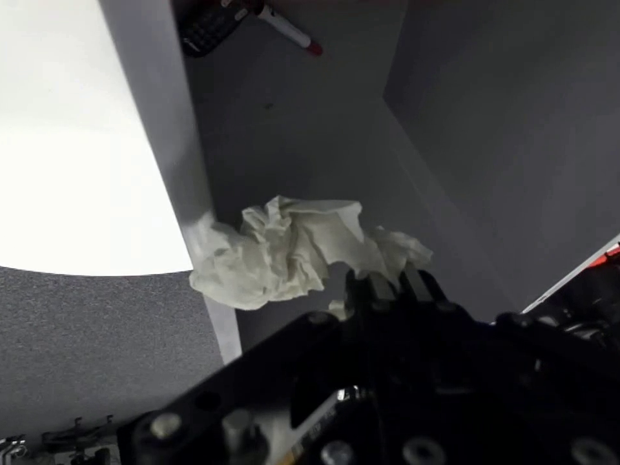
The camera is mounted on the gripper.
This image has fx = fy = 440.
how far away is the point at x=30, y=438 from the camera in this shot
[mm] 4025 mm
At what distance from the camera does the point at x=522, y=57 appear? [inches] 19 in
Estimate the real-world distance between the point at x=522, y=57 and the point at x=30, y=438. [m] 4.99 m
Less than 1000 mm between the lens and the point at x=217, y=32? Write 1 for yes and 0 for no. 1
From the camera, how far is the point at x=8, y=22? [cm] 48 cm
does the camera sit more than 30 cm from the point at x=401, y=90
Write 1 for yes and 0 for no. 1
